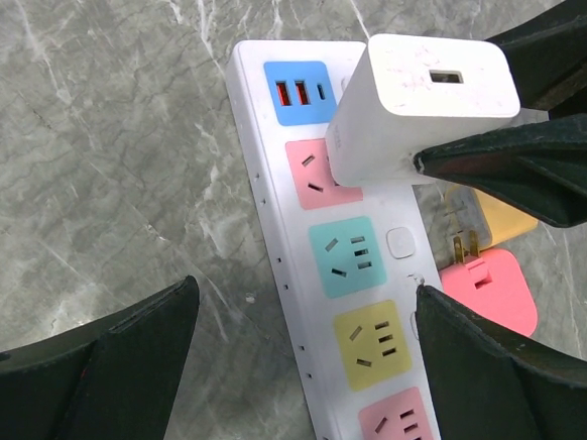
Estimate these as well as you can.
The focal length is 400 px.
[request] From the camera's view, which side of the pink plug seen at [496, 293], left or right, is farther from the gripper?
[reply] right
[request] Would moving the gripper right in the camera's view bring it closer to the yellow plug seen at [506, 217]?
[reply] yes
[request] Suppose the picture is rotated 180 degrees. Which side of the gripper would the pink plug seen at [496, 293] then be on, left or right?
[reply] left
